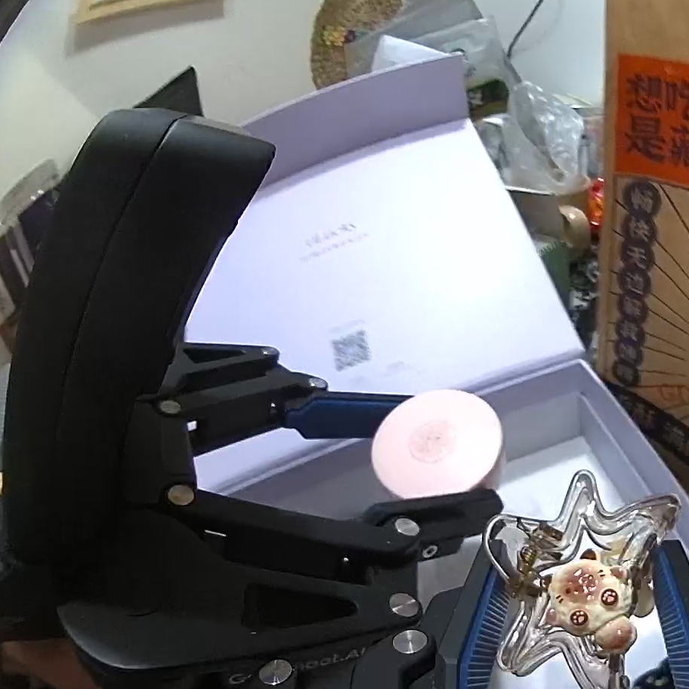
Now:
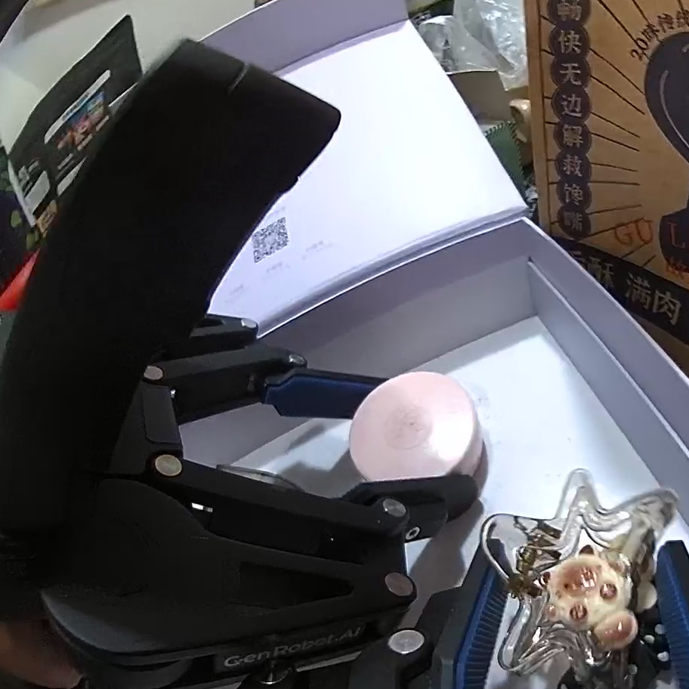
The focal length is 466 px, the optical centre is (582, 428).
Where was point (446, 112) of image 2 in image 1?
[511, 240]
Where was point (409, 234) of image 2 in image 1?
[481, 367]
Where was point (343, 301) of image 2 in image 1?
hidden
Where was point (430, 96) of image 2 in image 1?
[494, 218]
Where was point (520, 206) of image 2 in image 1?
[578, 349]
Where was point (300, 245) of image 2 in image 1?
[381, 362]
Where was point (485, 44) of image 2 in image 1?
[537, 146]
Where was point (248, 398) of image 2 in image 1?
moved
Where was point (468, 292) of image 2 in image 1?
[527, 418]
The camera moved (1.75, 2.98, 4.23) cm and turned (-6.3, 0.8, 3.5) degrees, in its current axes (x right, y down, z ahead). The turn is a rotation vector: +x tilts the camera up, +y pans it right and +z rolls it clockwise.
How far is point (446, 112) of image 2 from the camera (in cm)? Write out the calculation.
In image 1: (511, 240)
Lens distortion: too large to triangulate
Depth by eye ≈ 18.7 cm
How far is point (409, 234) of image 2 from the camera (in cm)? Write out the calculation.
In image 1: (481, 367)
Lens distortion: too large to triangulate
Depth by eye ≈ 17.0 cm
